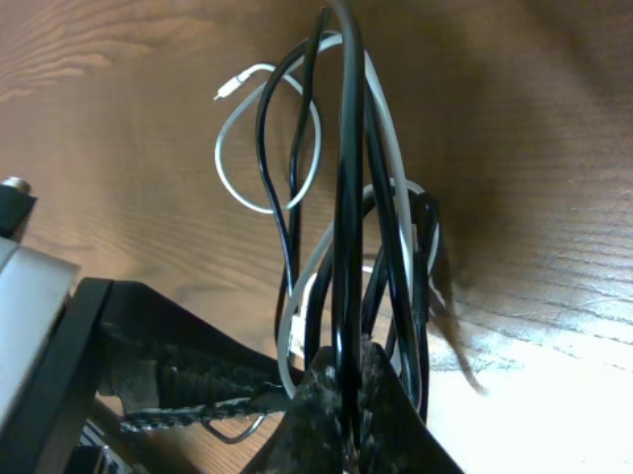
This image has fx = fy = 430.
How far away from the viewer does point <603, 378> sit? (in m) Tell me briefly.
Approximately 0.157 metres.
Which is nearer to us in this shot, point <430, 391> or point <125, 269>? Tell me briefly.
Going with point <430, 391>.
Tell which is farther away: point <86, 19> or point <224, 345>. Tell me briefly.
Point <86, 19> is more distant.
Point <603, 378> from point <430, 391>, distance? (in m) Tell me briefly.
It's about 0.079 metres.
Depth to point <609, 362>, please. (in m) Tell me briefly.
Depth: 0.155 metres.
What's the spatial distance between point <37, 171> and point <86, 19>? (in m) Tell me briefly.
Straight line: 0.246 metres.
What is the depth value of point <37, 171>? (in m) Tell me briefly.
Maybe 0.568 metres.
